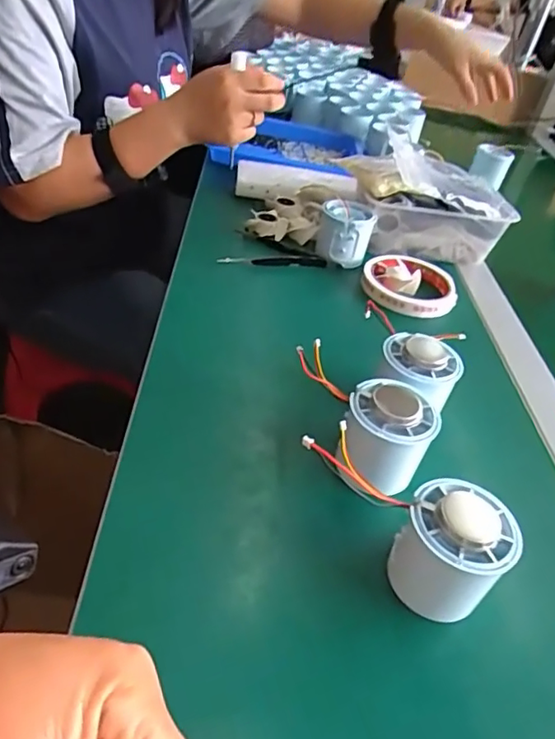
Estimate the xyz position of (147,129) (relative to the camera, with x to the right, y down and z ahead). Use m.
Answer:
(-0.142, -0.263, 0.613)

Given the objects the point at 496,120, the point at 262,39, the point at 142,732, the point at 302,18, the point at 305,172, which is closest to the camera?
the point at 142,732

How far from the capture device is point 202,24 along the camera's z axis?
807 mm

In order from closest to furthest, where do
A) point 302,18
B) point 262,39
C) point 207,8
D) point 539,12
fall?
point 207,8 < point 302,18 < point 262,39 < point 539,12

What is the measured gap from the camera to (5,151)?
577mm

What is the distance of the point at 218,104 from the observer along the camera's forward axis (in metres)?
0.579

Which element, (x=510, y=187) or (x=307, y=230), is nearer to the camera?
(x=307, y=230)

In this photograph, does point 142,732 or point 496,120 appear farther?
point 496,120

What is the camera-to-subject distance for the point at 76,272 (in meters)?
0.738

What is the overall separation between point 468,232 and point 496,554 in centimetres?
40.9

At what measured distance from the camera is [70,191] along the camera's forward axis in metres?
0.630

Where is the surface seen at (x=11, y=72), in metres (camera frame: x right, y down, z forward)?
(-0.265, -0.297, 0.557)

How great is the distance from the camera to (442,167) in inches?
24.55

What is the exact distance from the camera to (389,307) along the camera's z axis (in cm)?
52.1

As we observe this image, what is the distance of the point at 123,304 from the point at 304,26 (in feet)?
1.813

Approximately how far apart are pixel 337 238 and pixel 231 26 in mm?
479

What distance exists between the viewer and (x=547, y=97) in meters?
1.120

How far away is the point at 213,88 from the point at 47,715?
572mm

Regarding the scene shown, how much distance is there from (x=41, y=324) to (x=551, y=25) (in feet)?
4.539

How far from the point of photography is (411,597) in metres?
0.293

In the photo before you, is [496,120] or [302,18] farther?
[496,120]

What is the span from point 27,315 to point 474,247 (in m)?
0.606

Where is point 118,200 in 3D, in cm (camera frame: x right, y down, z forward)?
(-19.1, -20.3, 67.2)
